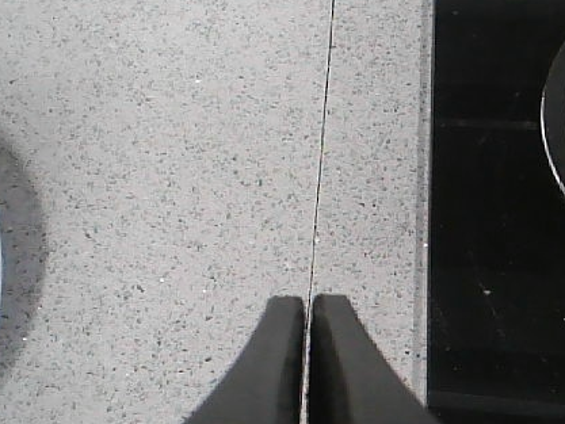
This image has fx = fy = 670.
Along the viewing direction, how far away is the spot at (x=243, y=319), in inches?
13.6
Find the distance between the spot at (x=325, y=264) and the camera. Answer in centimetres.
35.0
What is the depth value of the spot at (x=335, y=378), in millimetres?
89
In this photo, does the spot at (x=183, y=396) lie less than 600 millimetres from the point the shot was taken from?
yes
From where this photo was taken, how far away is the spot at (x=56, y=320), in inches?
14.0
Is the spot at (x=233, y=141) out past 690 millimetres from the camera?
no
